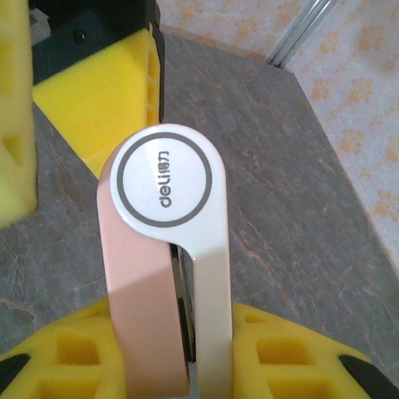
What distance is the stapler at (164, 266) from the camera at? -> The depth is 72 millimetres.
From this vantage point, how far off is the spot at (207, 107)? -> I'd estimate 545 millimetres.
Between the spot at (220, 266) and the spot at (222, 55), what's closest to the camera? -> The spot at (220, 266), I think.
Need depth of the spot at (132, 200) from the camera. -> Its depth is about 70 millimetres.
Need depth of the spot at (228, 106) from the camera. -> I'd say 574 millimetres.
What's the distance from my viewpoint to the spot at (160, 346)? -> I'd say 72 millimetres.
